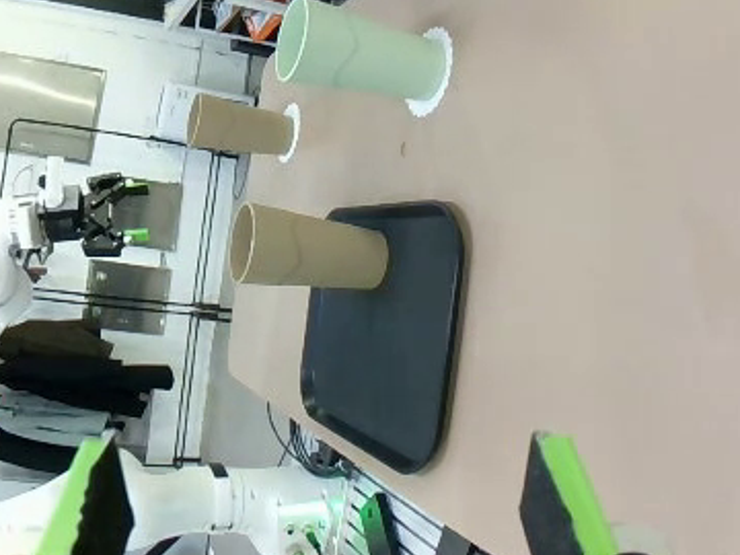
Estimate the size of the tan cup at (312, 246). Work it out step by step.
Actual span: about 17.0 cm
Opposite edges: (230, 243), (387, 250)
Span in the image = sqrt((387 - 230)^2 + (250 - 243)^2) = 157 px
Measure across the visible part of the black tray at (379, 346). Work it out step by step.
Actual span: about 26.9 cm
Opposite edges: (368, 453), (395, 204)
Span in the image = sqrt((395 - 368)^2 + (453 - 204)^2) = 250 px
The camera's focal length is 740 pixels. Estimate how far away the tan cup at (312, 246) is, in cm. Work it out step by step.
Depth = focal length * actual span / span in the image = 740 * 17.0 / 157 = 80.1 cm
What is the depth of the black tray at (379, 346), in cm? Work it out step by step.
Depth = focal length * actual span / span in the image = 740 * 26.9 / 250 = 79.6 cm
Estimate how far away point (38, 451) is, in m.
4.127
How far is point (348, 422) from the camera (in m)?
0.837
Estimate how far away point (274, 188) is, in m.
1.209
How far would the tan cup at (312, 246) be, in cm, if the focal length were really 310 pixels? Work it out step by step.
Depth = focal length * actual span / span in the image = 310 * 17.0 / 157 = 33.6 cm
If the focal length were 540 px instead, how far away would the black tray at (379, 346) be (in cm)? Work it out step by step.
Depth = focal length * actual span / span in the image = 540 * 26.9 / 250 = 58.1 cm
